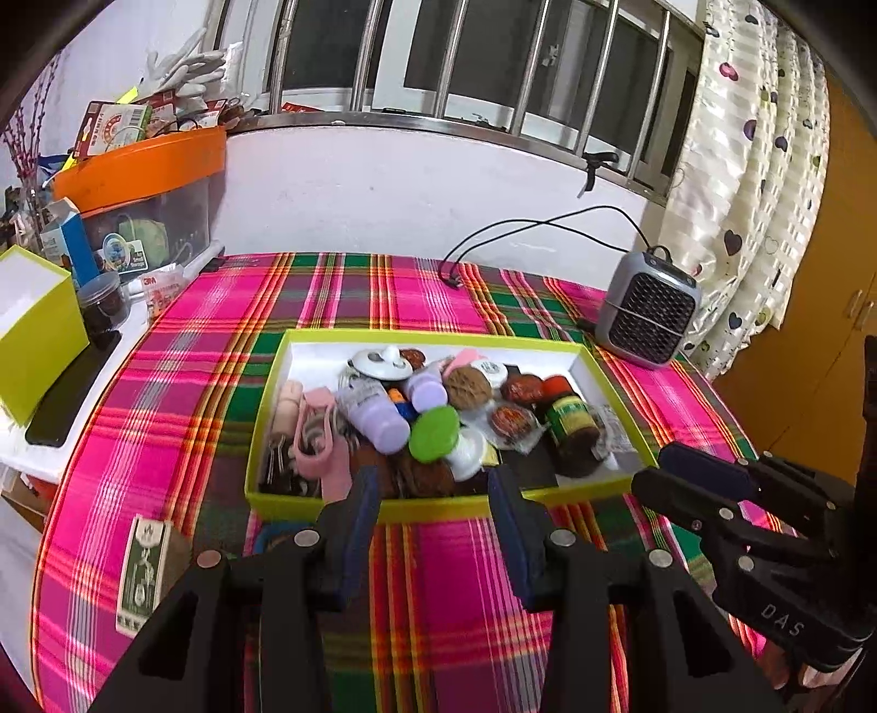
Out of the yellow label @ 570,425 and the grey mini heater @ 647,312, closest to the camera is the yellow label.
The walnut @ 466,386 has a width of 2.7 cm.
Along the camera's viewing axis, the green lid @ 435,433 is 17.8 cm out.
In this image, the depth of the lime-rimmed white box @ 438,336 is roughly 28.4 cm.
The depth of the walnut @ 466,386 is 20.7 cm.
